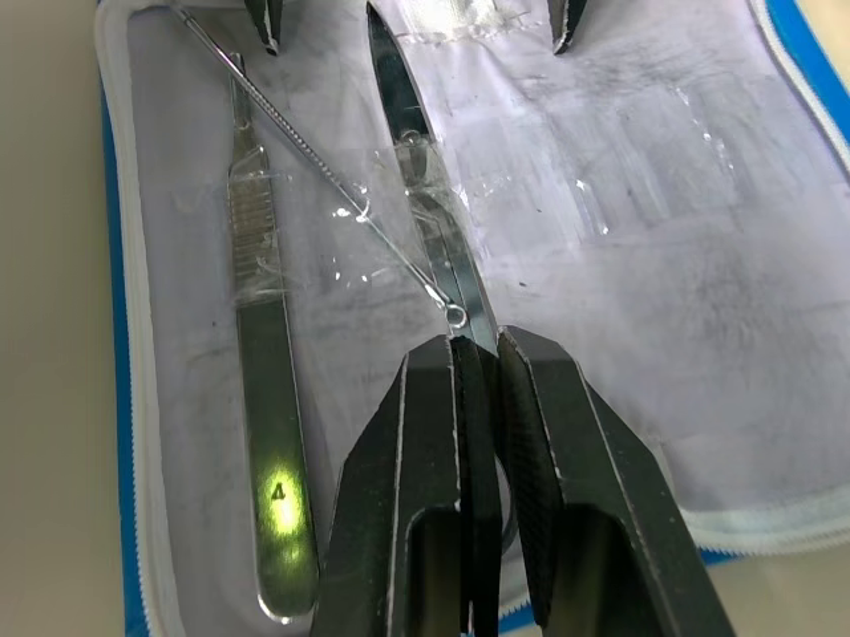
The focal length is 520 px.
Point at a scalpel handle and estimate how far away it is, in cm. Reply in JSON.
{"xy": [266, 360], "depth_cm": 11.4}
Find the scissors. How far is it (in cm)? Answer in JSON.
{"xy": [428, 214], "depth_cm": 12.8}
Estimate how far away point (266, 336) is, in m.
0.116
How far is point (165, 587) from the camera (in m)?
0.101
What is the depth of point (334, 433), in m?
0.111
